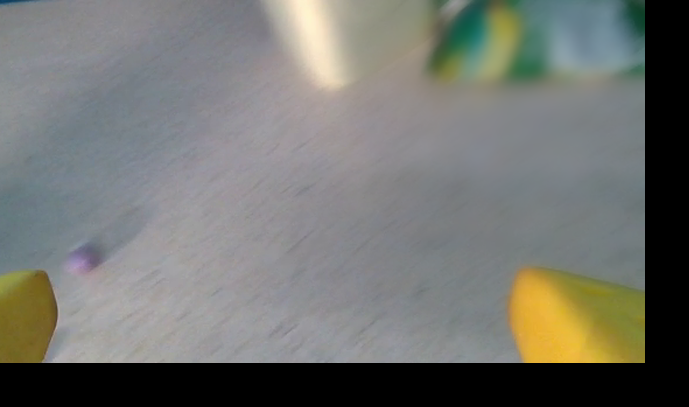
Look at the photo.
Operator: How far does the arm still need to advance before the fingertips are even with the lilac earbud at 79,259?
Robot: 0.180 meters.
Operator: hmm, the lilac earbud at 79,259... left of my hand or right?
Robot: Left.
